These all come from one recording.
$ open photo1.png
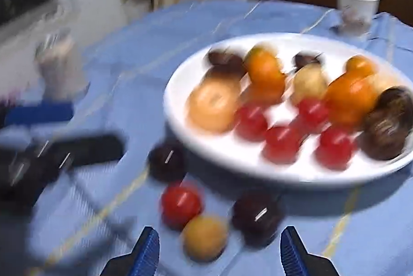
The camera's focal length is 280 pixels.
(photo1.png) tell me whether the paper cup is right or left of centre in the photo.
Right

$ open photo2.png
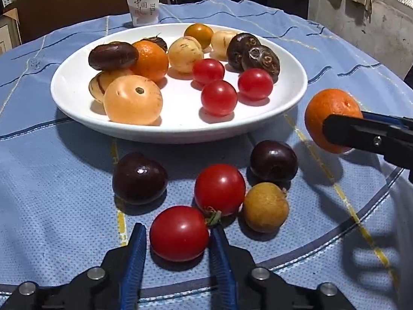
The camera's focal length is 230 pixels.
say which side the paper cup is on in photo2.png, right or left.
Left

